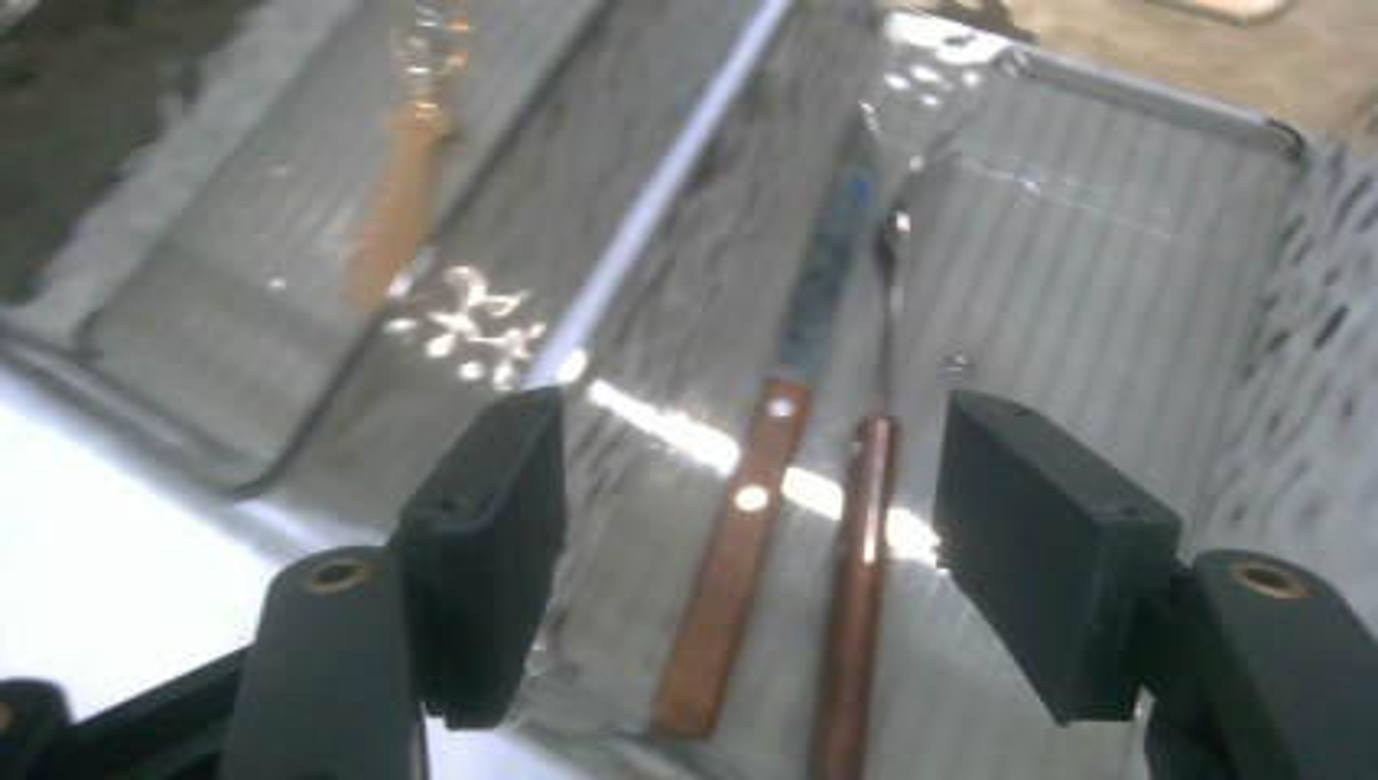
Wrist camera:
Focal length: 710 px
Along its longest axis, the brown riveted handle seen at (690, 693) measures 9.9 centimeters.
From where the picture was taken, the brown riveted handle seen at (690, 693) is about 18.2 centimeters away.
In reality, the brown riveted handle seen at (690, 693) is 1.4 centimeters wide.
